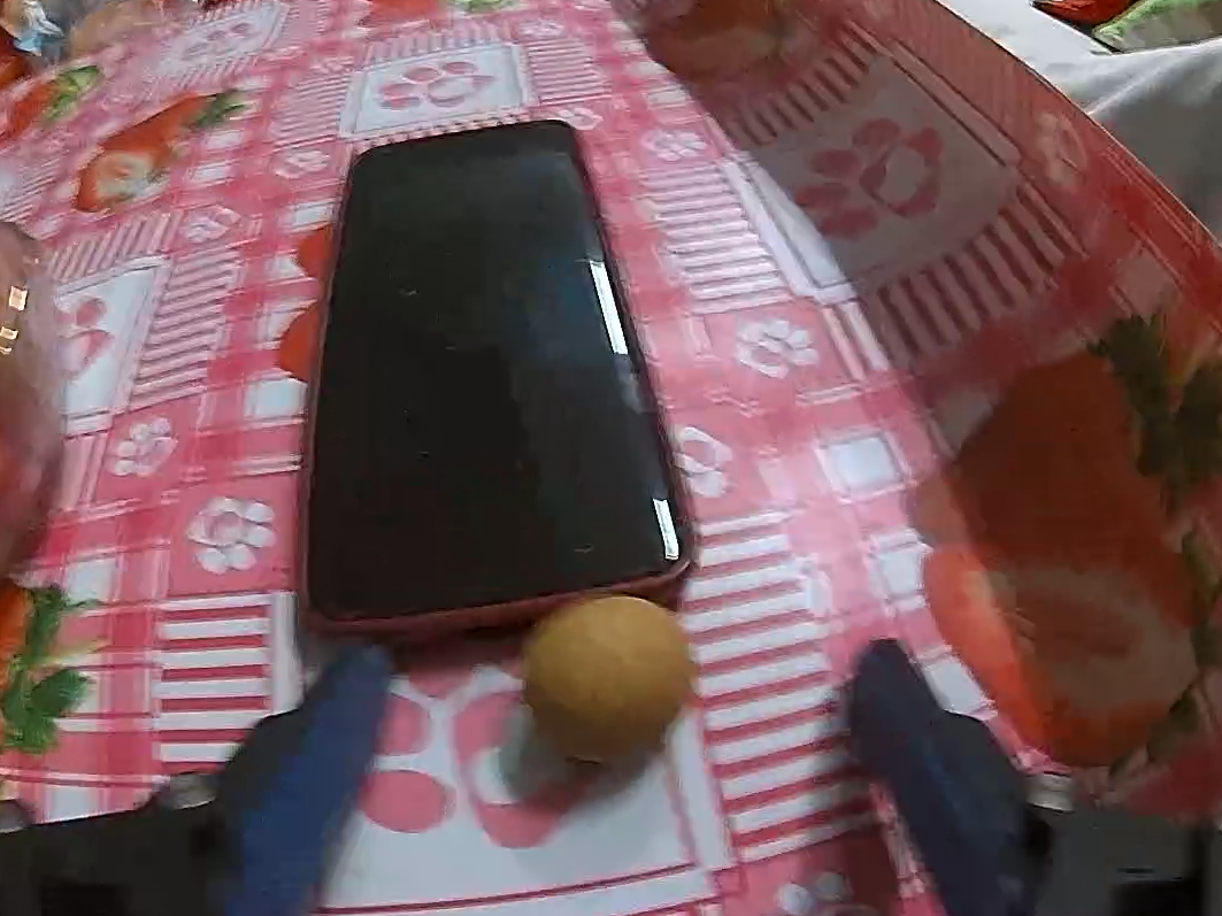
Does the dark phone located at (x=486, y=455) measure less than 3.8 inches from side to side? -> Yes.
How much is the width of the tan round fruit located at (x=608, y=674) in inches? Number only. -> 1.0
Compare the depth of the tan round fruit located at (x=608, y=674) and the dark phone located at (x=486, y=455); which is closer to the camera? -> tan round fruit
